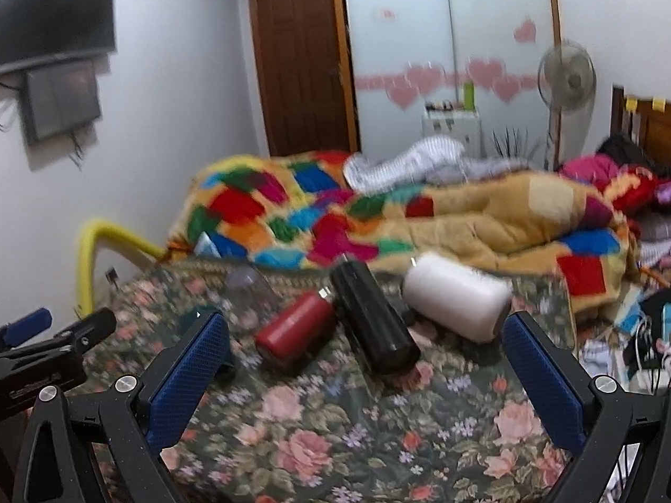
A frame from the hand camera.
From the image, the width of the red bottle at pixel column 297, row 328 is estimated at 5.5 centimetres.
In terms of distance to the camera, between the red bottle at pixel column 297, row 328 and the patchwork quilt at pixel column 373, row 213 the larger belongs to the patchwork quilt.
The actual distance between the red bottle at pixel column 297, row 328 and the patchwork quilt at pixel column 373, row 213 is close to 57.3 centimetres.
